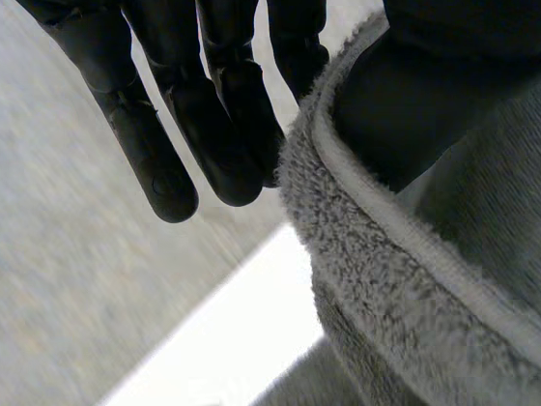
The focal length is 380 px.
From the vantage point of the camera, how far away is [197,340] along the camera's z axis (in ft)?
1.792

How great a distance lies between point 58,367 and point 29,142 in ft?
1.155

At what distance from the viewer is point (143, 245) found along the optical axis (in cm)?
64.9

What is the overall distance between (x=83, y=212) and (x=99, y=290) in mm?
129

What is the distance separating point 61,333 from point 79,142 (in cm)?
30.4

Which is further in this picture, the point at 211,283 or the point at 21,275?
the point at 211,283

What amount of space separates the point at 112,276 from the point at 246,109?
1.867 ft

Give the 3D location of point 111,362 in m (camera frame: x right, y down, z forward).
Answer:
(-0.258, 0.258, 0.614)

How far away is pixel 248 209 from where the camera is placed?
0.727 m

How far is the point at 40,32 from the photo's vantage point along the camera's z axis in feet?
2.033

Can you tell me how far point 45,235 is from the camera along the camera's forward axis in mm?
595

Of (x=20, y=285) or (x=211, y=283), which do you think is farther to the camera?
(x=211, y=283)

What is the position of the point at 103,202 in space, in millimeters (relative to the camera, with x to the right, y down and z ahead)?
(-274, -1, 631)

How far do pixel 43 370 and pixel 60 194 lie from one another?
270 mm

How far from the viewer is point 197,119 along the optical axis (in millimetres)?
130

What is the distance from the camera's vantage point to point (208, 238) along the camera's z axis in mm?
692

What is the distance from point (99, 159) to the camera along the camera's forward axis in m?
0.635

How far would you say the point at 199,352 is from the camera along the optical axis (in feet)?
1.672

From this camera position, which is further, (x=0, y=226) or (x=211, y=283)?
(x=211, y=283)

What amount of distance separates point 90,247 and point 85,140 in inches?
6.91

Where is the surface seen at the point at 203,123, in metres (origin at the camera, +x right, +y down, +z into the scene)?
(-0.023, -0.027, 0.130)
